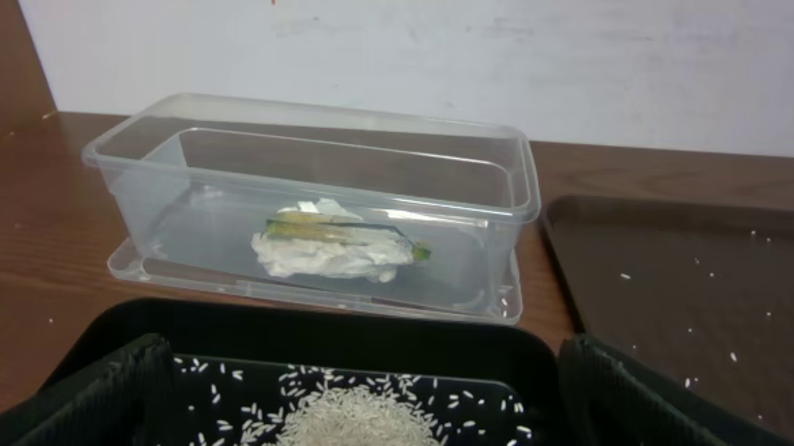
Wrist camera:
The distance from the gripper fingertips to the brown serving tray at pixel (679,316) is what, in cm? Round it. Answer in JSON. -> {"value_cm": 33}
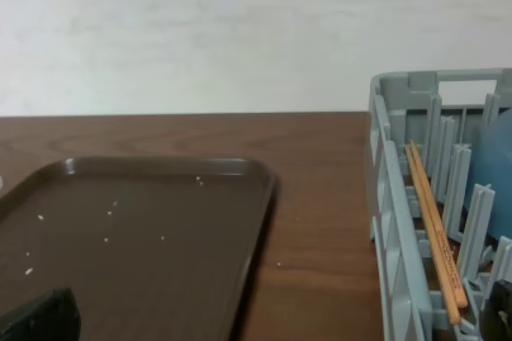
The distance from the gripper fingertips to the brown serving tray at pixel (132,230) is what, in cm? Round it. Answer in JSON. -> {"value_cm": 34}
